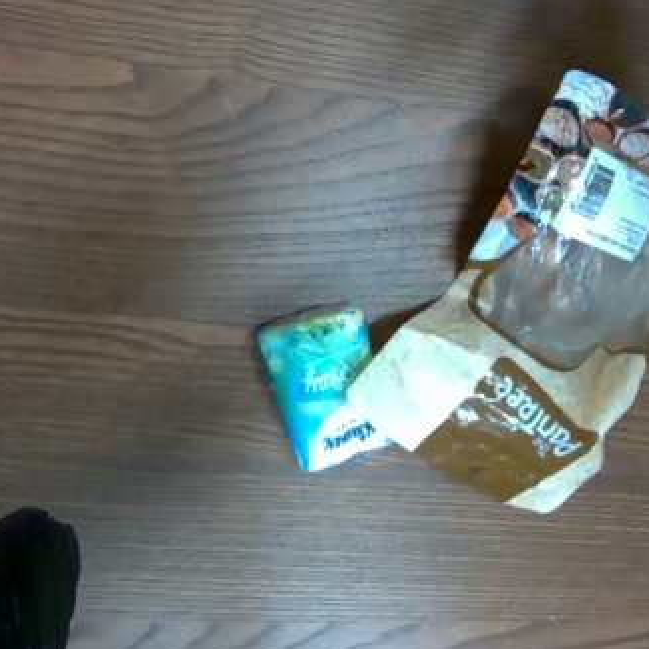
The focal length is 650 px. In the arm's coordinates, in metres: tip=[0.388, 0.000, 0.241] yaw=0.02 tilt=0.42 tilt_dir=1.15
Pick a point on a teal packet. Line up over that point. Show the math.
Teal packet: pixel (317, 349)
Where the gripper would land: (287, 358)
Gap right in the picture ≈ 0.014 m
Gap up in the picture ≈ 0.005 m
Picture right, in the arm's axes = (cos(yaw), sin(yaw)) = (cos(0.02), sin(0.02)) = (1.000, 0.020)
Picture up, in the arm's axes = (-sin(yaw), cos(yaw)) = (-0.020, 1.000)
Move = gap right × picture right + gap up × picture up = 0.014 × (1.000, 0.020) + 0.005 × (-0.020, 1.000) = (0.014, 0.005) m
New position = tip + move = (0.388, 0.000) + (0.014, 0.005) = (0.402, 0.005) m
Distance to move = √(0.014² + 0.005²) = 0.015 m
Lined up already (within 0.02 m)? 0.015 < 0.02, so yes
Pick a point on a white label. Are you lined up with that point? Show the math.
White label: pixel (604, 217)
Where the gripper would land: (287, 358)
Gap right in the picture ≈ 0.141 m
Gap up in the picture ≈ 0.067 m
Picture right, in the arm's axes = (cos(yaw), sin(yaw)) = (cos(0.02), sin(0.02)) = (1.000, 0.020)
Picture up, in the arm's axes = (-sin(yaw), cos(yaw)) = (-0.020, 1.000)
Move = gap right × picture right + gap up × picture up = 0.141 × (1.000, 0.020) + 0.067 × (-0.020, 1.000) = (0.140, 0.070) m
New position = tip + move = (0.388, 0.000) + (0.140, 0.070) = (0.528, 0.070) m
Distance to move = √(0.140² + 0.070²) = 0.157 m
Lined up (within 0.02 m)? 0.157 ≥ 0.02, so no
